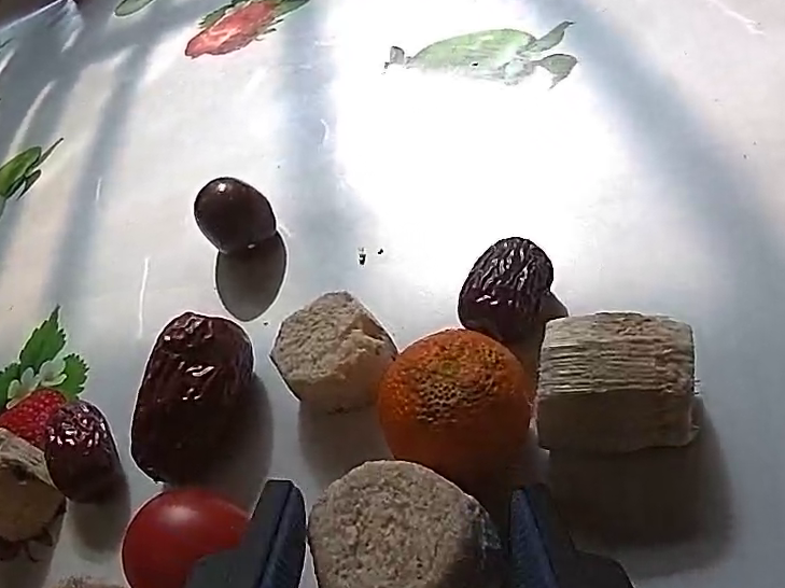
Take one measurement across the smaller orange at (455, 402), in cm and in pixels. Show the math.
Real span ≈ 3.0 cm
Opposite edges: (385, 374), (526, 431)
Span in the image = √((526 - 385)² + (431 - 374)²) = 152 px
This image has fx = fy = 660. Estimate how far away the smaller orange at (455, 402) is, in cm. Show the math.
Depth = focal length × real span / span in the image = 660 × 3.0 / 152 = 13.0 cm
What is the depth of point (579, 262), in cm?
16.3
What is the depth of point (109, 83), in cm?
34.9
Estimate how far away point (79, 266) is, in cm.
23.9
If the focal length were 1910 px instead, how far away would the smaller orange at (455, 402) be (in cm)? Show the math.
Depth = focal length × real span / span in the image = 1910 × 3.0 / 152 = 37.7 cm
